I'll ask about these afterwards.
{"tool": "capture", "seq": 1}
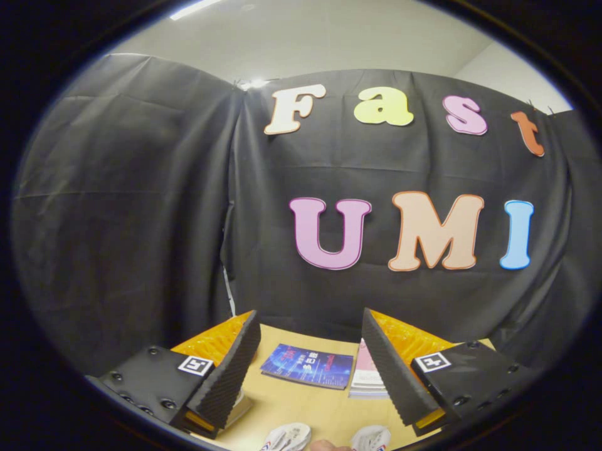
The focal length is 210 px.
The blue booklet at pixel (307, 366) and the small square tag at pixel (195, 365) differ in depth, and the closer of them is the small square tag.
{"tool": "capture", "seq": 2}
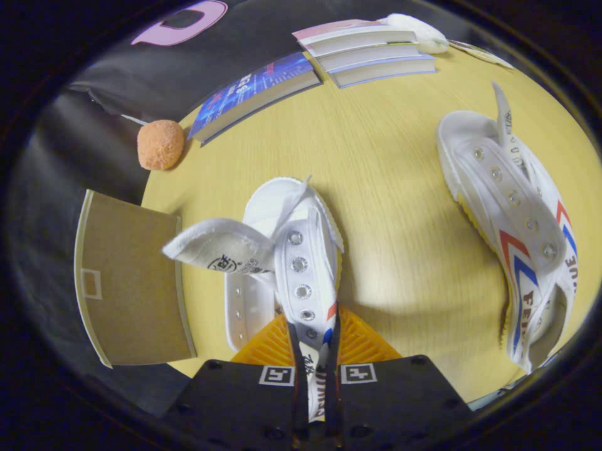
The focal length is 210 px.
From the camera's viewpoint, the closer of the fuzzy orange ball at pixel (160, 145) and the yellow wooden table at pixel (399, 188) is the yellow wooden table.
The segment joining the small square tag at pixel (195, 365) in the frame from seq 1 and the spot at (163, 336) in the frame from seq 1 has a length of 83.6 centimetres.
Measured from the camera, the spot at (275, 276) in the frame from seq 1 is 83.4 centimetres away.
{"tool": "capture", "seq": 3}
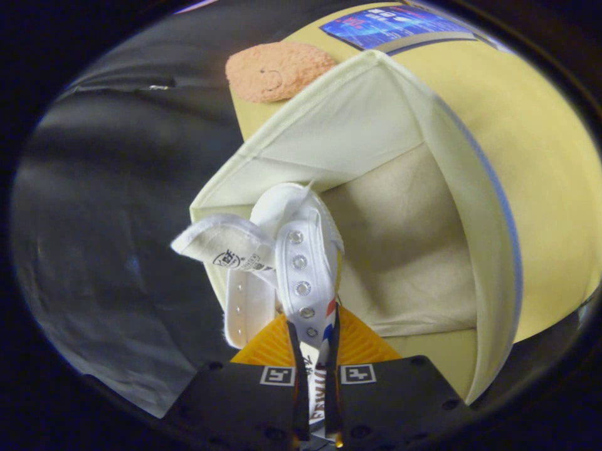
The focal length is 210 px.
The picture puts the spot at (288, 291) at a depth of 11.2 centimetres.
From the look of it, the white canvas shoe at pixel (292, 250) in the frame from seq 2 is 12.4 centimetres from the camera.
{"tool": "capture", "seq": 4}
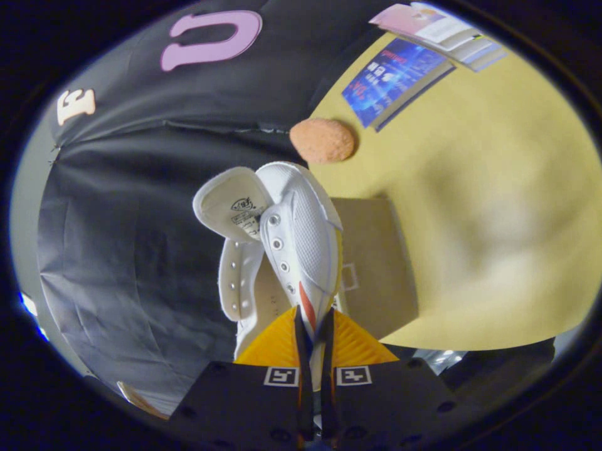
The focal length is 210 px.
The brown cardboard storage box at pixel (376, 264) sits 28.8 centimetres from the camera.
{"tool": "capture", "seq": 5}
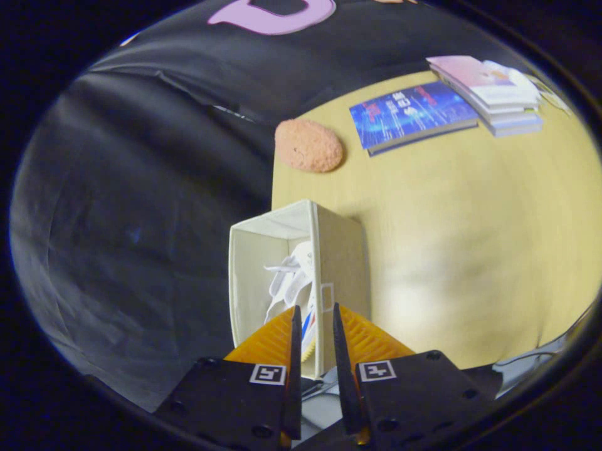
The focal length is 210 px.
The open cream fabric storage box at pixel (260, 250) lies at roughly 37.7 centimetres from the camera.
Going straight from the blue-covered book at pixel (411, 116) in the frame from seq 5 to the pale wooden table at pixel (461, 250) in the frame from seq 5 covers 30.5 centimetres.
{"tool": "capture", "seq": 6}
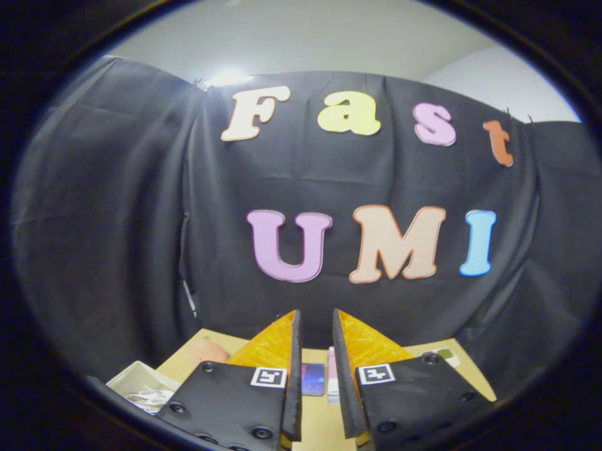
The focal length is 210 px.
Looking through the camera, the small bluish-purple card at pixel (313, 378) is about 45.7 centimetres away.
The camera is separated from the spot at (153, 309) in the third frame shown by 27.8 centimetres.
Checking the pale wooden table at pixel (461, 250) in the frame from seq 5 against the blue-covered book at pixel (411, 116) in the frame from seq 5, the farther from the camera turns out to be the blue-covered book.
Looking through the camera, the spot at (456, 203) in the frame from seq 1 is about 54.7 centimetres away.
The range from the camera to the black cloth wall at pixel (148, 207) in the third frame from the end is 54.4 centimetres.
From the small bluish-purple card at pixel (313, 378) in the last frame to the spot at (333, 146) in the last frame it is 91.4 centimetres.
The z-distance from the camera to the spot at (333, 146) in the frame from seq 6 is 70.5 centimetres.
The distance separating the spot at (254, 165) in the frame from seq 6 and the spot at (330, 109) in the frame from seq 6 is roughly 41.2 centimetres.
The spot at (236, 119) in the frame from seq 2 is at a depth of 29.9 centimetres.
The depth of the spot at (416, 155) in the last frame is 64.6 centimetres.
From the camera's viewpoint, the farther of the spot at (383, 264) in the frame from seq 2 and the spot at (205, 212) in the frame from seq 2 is the spot at (205, 212) in the frame from seq 2.
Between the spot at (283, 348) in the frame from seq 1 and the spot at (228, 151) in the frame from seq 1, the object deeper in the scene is the spot at (228, 151) in the frame from seq 1.
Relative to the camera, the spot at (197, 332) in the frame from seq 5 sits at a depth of 46.9 centimetres.
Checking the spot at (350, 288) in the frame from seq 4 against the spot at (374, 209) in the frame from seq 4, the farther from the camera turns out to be the spot at (374, 209) in the frame from seq 4.
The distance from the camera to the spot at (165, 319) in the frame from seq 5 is 40.2 centimetres.
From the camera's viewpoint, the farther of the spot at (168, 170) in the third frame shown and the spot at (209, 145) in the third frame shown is the spot at (209, 145) in the third frame shown.
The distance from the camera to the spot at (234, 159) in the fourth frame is 68.1 centimetres.
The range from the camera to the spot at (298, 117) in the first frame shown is 81.7 centimetres.
